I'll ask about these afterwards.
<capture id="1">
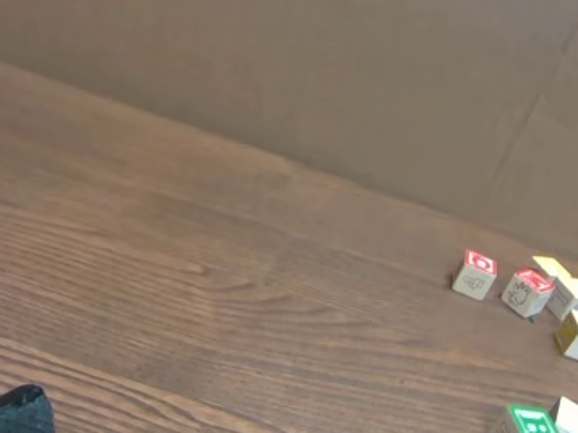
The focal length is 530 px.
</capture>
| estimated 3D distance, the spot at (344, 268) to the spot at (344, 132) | 208 mm |
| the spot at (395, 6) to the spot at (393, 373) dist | 373 mm |
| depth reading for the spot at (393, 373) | 359 mm |
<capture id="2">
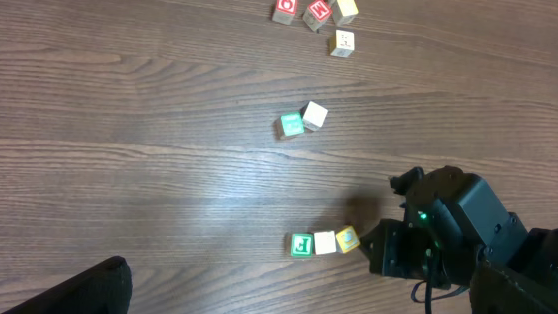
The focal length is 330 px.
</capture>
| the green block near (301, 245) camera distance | 443 mm |
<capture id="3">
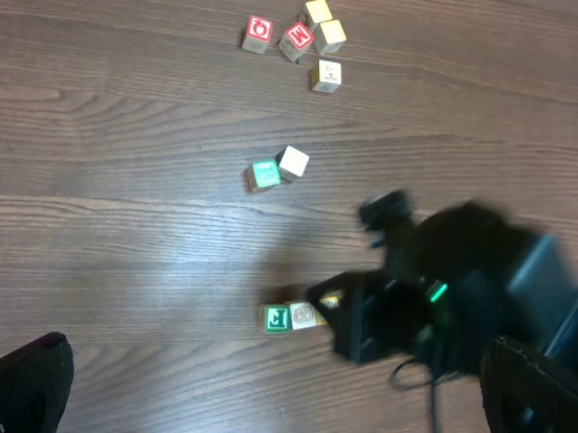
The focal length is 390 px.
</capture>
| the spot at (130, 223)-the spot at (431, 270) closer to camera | The spot at (431, 270) |
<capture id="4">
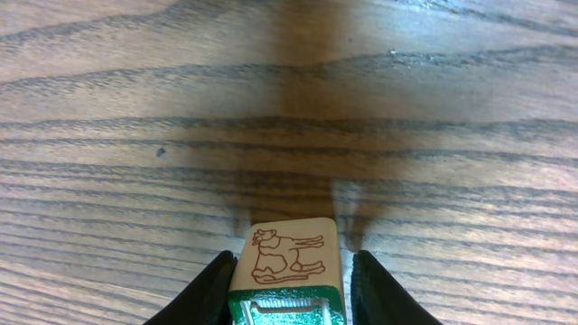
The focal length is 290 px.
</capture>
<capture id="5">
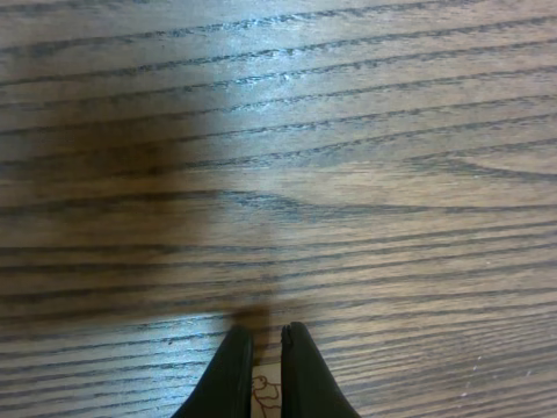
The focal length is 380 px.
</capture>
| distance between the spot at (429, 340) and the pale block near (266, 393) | 58 mm |
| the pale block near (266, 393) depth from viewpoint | 116 mm |
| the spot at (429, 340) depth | 129 mm |
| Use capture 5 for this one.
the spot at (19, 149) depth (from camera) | 84 mm |
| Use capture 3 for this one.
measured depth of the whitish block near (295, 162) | 477 mm |
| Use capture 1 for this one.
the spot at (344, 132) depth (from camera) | 607 mm |
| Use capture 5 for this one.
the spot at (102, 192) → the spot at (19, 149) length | 20 mm |
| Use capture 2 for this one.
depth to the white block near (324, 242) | 449 mm |
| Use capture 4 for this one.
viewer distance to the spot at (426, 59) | 78 mm |
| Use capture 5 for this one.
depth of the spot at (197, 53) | 90 mm |
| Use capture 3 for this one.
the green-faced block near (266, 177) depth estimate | 462 mm |
